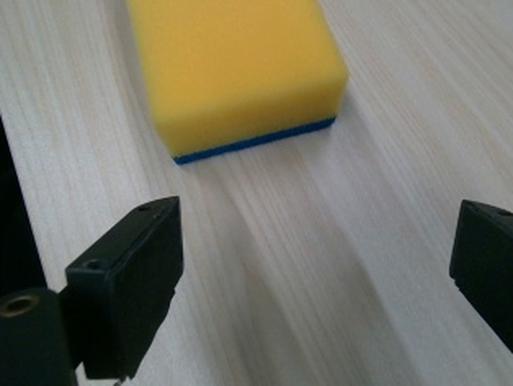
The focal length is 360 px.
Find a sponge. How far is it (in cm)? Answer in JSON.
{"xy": [234, 62], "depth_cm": 12.3}
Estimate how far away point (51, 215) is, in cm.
13.7
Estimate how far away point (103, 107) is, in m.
0.153
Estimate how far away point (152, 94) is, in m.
0.119
